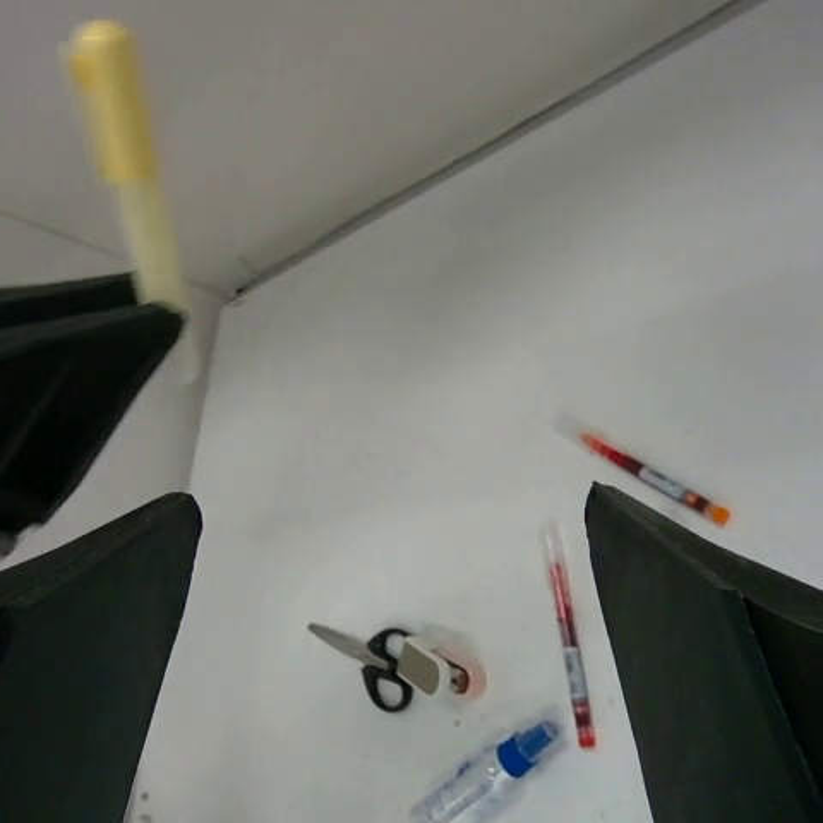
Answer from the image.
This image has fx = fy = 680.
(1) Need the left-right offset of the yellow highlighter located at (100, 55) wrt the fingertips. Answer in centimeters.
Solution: 8.1 centimeters to the left
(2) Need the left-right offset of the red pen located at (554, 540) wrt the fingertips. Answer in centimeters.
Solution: 10.2 centimeters to the right
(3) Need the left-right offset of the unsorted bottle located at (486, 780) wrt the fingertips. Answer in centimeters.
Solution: 5.1 centimeters to the right
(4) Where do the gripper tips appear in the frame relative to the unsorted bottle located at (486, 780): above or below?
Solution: Above
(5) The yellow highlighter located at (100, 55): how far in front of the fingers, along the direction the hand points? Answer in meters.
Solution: 0.115 meters
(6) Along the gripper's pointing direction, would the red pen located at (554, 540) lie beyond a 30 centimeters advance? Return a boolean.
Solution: False
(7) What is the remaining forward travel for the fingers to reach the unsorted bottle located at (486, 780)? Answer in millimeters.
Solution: 15 millimeters
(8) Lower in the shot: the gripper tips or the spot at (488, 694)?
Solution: The spot at (488, 694)
